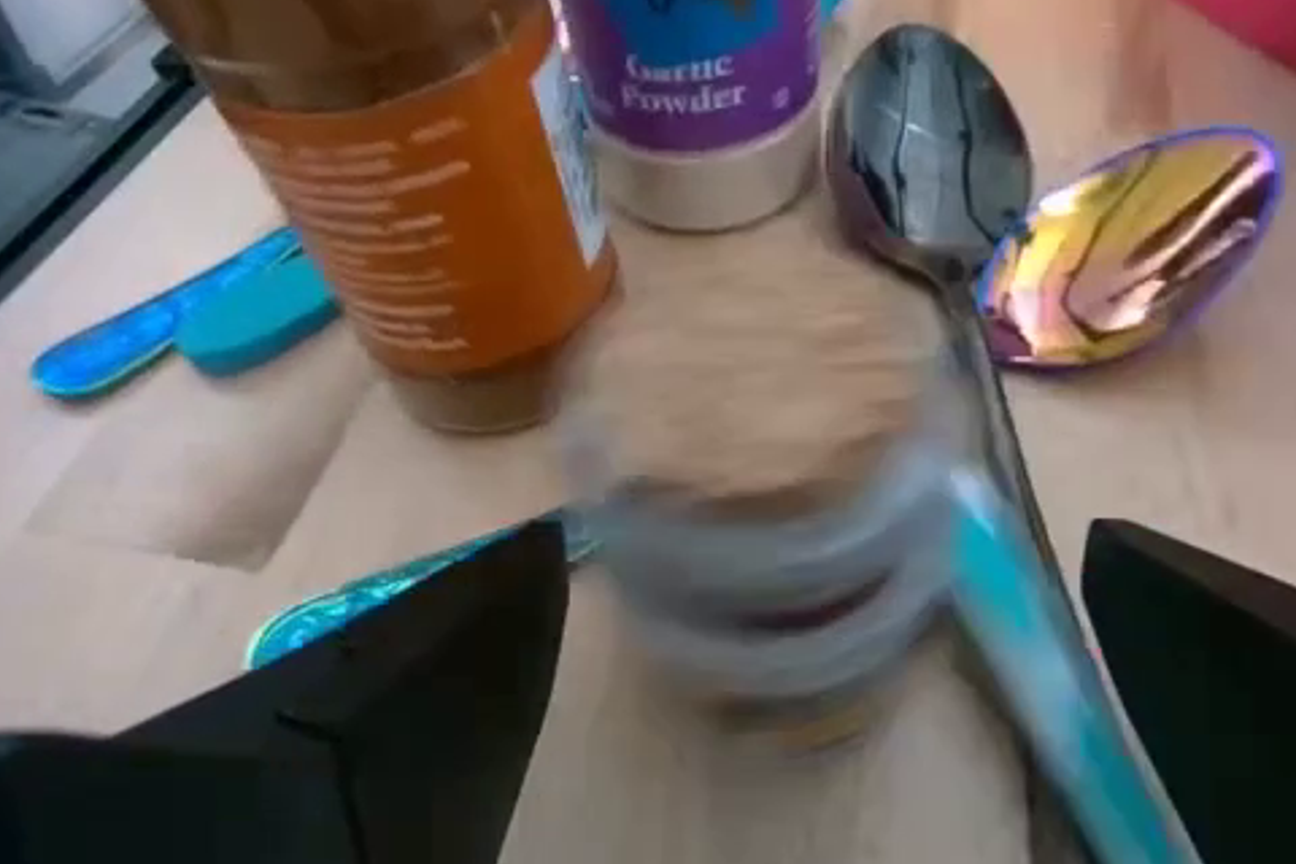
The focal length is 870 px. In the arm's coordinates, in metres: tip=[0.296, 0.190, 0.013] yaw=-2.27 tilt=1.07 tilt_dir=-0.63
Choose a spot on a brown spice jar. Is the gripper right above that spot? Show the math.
Brown spice jar: at (384, 160)
Spot straight below the gripper: (823, 549)
Error right in the image ≈ -0.048 m
Error up in the image ≈ 0.032 m
Image right, in the arm's axes = (cos(yaw), sin(yaw)) = (cos(-2.27), sin(-2.27)) = (-0.644, -0.765)
Image up, in the arm's axes = (-sin(yaw), cos(yaw)) = (0.765, -0.644)
Move = error right * image right + error up * image up = -0.048 * (-0.644, -0.765) + 0.032 * (0.765, -0.644) = (0.055, 0.016) m
Target = tip + move = (0.296, 0.190) + (0.055, 0.016) = (0.351, 0.206) m
Length of the move = sqrt(0.055^2 + 0.016^2) = 0.057 m
Lined up (within 0.02 m)? 0.057 >= 0.02, so no
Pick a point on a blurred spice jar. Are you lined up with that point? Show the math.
Blurred spice jar: at (762, 535)
Spot straight below the gripper: (823, 549)
Error right in the image ≈ -0.006 m
Error up in the image ≈ -0.007 m
Image right, in the arm's axes = (cos(yaw), sin(yaw)) = (cos(-2.27), sin(-2.27)) = (-0.644, -0.765)
Image up, in the arm's axes = (-sin(yaw), cos(yaw)) = (0.765, -0.644)
Move = error right * image right + error up * image up = -0.006 * (-0.644, -0.765) + (-0.007) * (0.765, -0.644) = (-0.001, 0.009) m
Target = tip + move = (0.296, 0.190) + (-0.001, 0.009) = (0.295, 0.199) m
Length of the move = sqrt((-0.001)^2 + 0.009^2) = 0.009 m
Lined up (within 0.02 m)? 0.009 < 0.02, so yes
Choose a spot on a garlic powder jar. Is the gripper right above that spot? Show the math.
Garlic powder jar: at (681, 49)
Spot straight below the gripper: (823, 549)
Error right in the image ≈ -0.016 m
Error up in the image ≈ 0.078 m
Image right, in the arm's axes = (cos(yaw), sin(yaw)) = (cos(-2.27), sin(-2.27)) = (-0.644, -0.765)
Image up, in the arm's axes = (-sin(yaw), cos(yaw)) = (0.765, -0.644)
Move = error right * image right + error up * image up = -0.016 * (-0.644, -0.765) + 0.078 * (0.765, -0.644) = (0.070, -0.038) m
Target = tip + move = (0.296, 0.190) + (0.070, -0.038) = (0.366, 0.152) m
Length of the move = sqrt(0.070^2 + (-0.038)^2) = 0.080 m
Lined up (within 0.02 m)? 0.080 >= 0.02, so no
